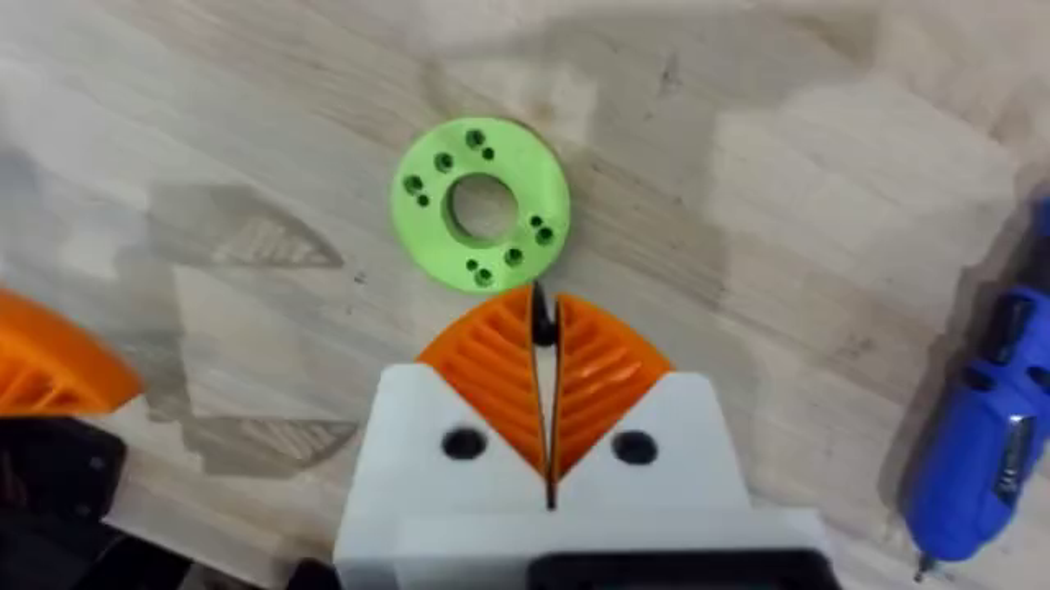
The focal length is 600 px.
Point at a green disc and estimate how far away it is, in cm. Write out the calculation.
Pixel: (471, 146)
Edges: (392, 205), (568, 205)
Apparent span = 568 - 392 = 176 px
Physical span ~ 8.6 cm
Depth = focal length * physical span / apparent span = 600 * 8.6 / 176 = 29.3 cm
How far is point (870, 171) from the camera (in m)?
0.30
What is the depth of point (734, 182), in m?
0.30
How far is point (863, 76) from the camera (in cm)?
28.1
